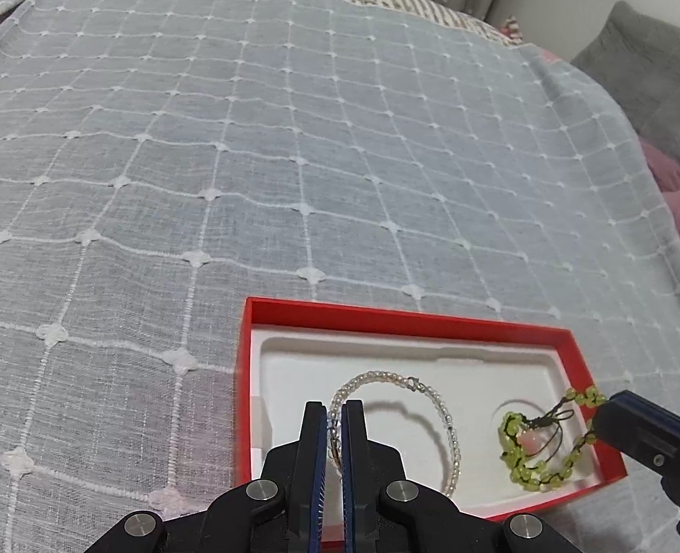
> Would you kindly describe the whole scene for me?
A black gripper is reaching over an open red box with a white inside, which rests on a pale grey cloth with a grid pattern. The box holds a loop of clear or pearly beads and a green beaded item with a dark cord. A grey cushion and something pink are visible at the upper right.
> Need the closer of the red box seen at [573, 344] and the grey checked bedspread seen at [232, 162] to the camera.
The red box
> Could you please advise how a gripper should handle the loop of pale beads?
Please grip the loop gently and lift it slowly so that the string isn't strained.
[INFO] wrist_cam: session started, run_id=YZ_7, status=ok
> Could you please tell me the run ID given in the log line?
The run ID is YZ_7.
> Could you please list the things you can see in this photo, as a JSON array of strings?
["open box", "clear beaded loop", "green beaded item with a dark cord", "patterned cloth", "cushion", "black gripper"]
